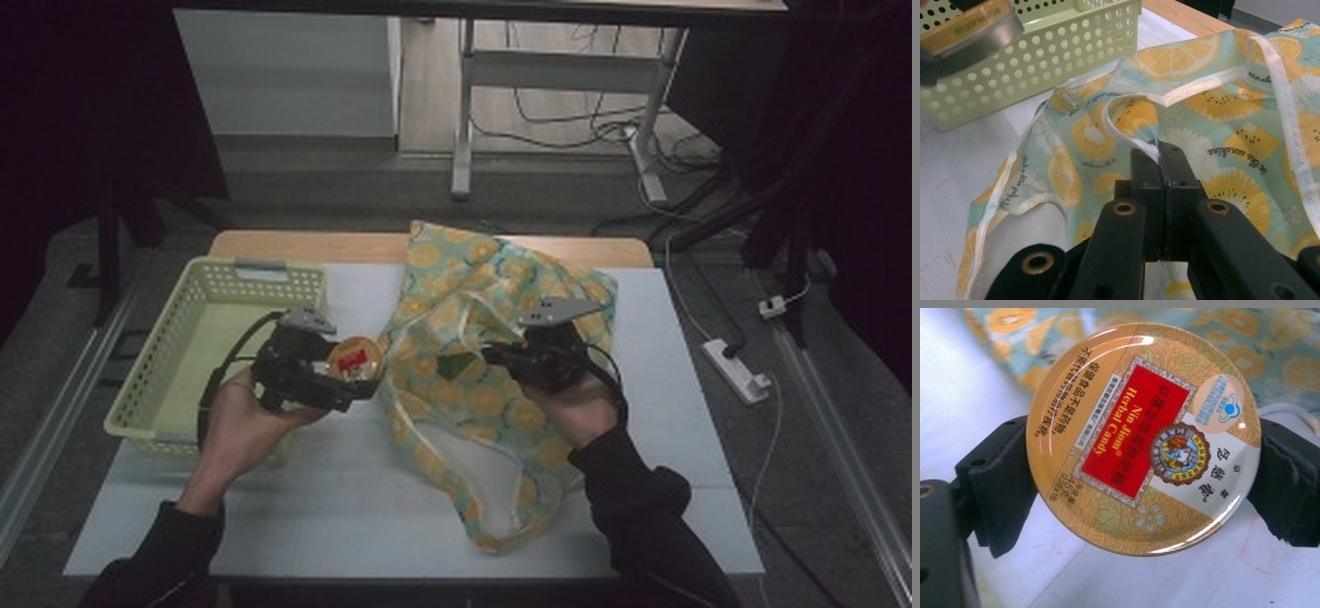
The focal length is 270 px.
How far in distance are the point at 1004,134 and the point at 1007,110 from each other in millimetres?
39

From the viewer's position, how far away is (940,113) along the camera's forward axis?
293 millimetres

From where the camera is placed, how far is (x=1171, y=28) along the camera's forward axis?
43.7 centimetres

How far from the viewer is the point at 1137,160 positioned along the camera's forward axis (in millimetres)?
110

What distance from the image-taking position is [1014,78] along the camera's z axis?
0.310 metres

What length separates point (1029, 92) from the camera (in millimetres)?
334

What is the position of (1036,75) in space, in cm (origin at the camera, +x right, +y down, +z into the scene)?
(-9.8, -8.8, 32.3)

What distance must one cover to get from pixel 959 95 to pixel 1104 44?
0.582 feet

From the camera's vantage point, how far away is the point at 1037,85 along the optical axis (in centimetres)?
33.4

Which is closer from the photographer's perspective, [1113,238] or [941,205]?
[1113,238]

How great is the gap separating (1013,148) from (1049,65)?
10.7 cm

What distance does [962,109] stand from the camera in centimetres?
30.3

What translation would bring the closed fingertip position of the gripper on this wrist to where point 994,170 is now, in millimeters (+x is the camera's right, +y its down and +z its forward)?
(-137, 14, 160)

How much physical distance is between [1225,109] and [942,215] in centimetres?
25.0

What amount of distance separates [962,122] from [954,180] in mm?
78

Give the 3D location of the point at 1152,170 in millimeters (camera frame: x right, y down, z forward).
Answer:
(12, 7, 97)

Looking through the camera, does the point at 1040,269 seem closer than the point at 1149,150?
Yes

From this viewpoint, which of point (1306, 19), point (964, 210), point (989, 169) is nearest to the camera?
point (964, 210)

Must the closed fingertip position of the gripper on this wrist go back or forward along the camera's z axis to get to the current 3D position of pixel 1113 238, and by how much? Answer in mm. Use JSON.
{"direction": "back", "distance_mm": 50}

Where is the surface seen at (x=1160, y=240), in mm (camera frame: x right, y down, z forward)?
(13, 28, 84)

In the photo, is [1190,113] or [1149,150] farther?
[1190,113]

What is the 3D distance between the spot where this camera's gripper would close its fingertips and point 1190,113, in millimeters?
75

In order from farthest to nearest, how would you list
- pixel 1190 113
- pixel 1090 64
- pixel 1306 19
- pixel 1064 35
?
pixel 1306 19 → pixel 1090 64 → pixel 1064 35 → pixel 1190 113

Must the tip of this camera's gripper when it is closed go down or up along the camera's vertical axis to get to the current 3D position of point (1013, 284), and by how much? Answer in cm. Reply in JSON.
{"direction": "down", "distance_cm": 2.0}

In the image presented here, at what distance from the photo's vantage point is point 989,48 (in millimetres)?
154

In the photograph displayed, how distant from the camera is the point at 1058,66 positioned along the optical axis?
0.331 meters
